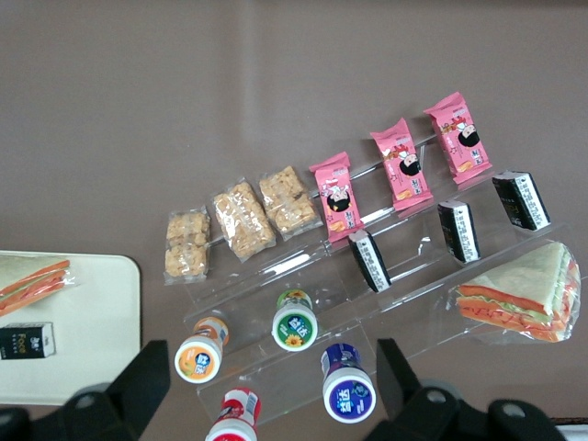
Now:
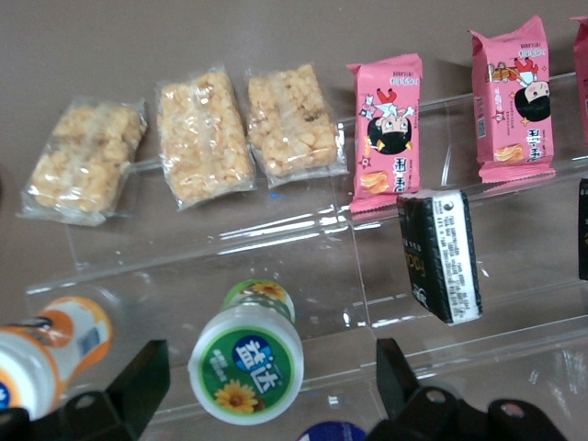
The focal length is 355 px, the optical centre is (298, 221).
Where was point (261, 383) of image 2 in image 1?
[301, 333]
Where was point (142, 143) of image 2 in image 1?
[210, 229]
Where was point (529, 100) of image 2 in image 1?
[407, 165]
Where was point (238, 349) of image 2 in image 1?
[289, 322]
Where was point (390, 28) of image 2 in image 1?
[330, 129]
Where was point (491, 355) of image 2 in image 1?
[431, 298]
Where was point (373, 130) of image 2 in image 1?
[330, 201]
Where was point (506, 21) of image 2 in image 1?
[396, 107]
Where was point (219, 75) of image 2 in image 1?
[243, 185]
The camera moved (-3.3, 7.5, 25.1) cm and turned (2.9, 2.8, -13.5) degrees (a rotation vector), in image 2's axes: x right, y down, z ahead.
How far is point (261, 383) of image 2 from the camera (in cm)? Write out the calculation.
In image 1: (301, 333)
Lens distortion: small
With the camera's turn undone = (301, 333) rotated by (-2.9, -2.8, 13.5) degrees = (255, 349)
Shift in y = 349 − 383 = -34 px
Pixels from centre = 349 − 221 = 128 px
Depth = (focal length × move down − pixels from centre × move ahead) ÷ shift = (355 × 7.5 − 128 × 25.1) ÷ (-34) = (2662.5 − 3212.8) ÷ (-34) = -550.3 ÷ (-34) = 16.2 cm
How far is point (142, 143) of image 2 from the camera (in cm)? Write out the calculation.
In image 1: (210, 229)
Lens distortion: small
With the camera's turn undone = (210, 229) rotated by (-2.9, -2.8, 13.5) degrees = (190, 224)
Shift in y = 224 − 143 = 81 px
Pixels from centre = 224 − 221 = 3 px
Depth = (focal length × move down − pixels from centre × move ahead) ÷ shift = (355 × 7.5 − 3 × 25.1) ÷ 81 = (2662.5 − 75.3) ÷ 81 = 2587.2 ÷ 81 = 31.9 cm
